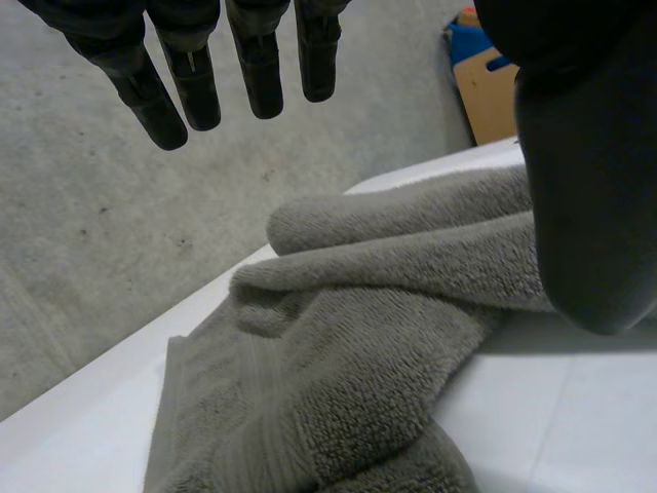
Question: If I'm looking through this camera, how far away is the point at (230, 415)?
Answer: 23.1 centimetres

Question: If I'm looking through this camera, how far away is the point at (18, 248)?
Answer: 48.5 centimetres

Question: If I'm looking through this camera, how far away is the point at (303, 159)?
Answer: 80.7 centimetres

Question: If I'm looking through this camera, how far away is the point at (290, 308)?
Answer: 30.7 centimetres

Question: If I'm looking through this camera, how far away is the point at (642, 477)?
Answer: 12.6 centimetres

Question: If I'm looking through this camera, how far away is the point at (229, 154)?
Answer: 69.4 centimetres

